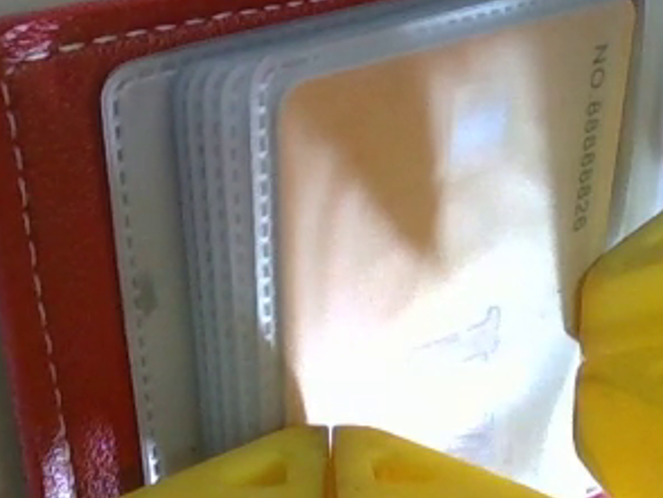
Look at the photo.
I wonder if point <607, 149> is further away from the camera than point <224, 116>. Yes.
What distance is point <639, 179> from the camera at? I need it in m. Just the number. 0.129
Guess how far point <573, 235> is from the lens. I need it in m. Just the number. 0.112
